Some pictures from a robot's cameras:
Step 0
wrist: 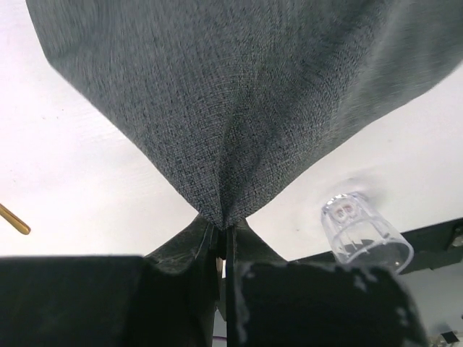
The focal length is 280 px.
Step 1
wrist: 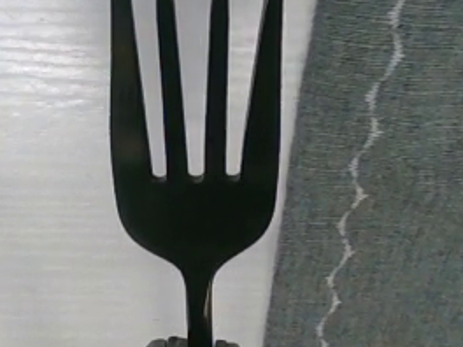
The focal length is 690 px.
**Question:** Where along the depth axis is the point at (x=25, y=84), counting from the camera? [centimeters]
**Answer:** around 17.7 cm

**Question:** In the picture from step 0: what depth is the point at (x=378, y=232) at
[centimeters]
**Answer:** around 32.5 cm

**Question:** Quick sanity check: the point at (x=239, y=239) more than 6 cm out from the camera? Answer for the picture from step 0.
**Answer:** yep

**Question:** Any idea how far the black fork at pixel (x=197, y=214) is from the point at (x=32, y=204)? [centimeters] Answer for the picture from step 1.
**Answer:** around 9.4 cm

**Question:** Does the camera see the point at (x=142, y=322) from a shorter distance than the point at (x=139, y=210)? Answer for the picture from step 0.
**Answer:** yep

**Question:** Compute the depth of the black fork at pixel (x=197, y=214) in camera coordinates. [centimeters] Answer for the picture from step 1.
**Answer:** around 11.7 cm

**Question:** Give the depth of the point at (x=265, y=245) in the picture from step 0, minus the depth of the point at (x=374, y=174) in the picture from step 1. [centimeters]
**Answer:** -11.2 cm

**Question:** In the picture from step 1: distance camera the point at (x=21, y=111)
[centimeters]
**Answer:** around 18.1 cm

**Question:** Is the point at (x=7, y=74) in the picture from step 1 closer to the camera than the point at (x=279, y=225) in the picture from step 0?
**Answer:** yep

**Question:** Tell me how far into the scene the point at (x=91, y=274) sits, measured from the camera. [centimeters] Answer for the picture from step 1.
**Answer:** around 21.2 cm

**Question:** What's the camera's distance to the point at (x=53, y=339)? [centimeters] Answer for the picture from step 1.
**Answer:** around 22.6 cm

